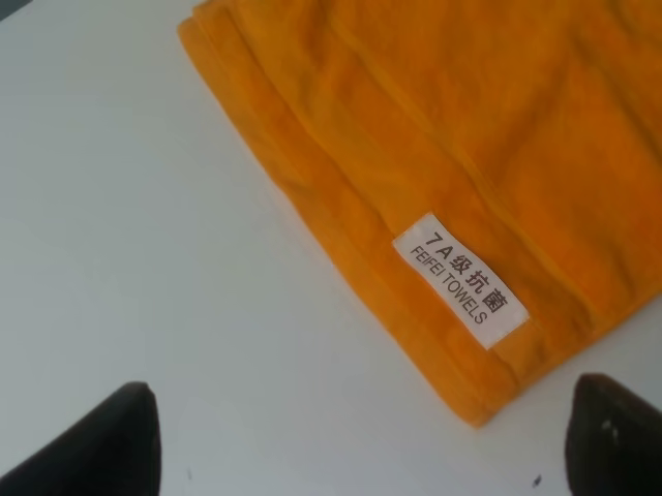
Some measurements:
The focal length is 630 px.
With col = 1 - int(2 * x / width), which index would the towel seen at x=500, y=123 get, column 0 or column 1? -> column 0
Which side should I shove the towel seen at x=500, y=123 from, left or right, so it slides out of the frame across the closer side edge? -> left
